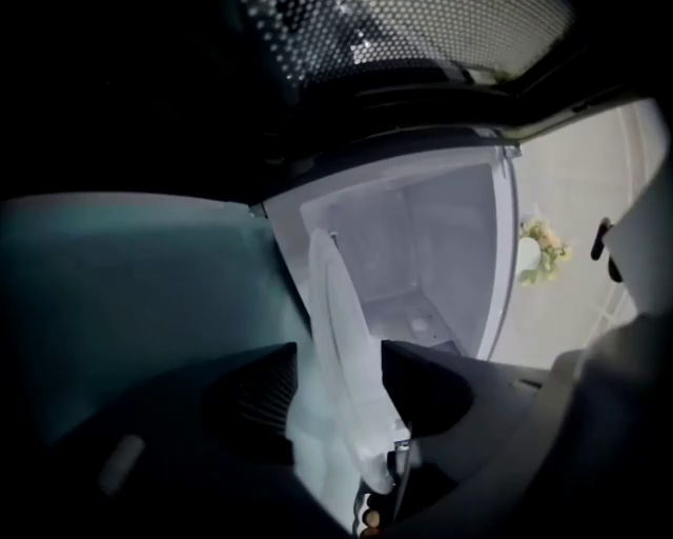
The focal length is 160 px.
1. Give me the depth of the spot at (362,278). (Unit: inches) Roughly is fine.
Around 16 in.
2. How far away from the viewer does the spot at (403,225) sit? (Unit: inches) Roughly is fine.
Around 13 in.
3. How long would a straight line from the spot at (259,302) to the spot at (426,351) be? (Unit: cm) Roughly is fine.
Around 11 cm.
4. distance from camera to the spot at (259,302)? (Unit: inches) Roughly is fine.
Around 4 in.
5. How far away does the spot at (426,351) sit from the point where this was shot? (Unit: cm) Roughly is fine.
Around 6 cm.
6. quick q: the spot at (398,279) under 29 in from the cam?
Yes.
